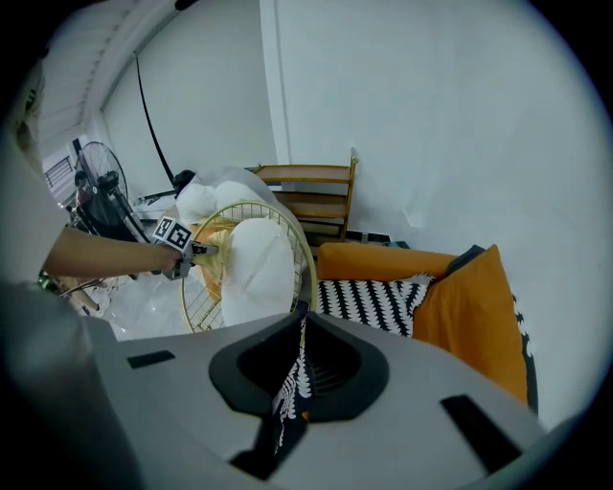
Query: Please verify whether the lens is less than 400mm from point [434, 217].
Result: Nope
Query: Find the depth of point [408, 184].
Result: 35.4in
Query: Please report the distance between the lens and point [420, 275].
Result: 18.2in
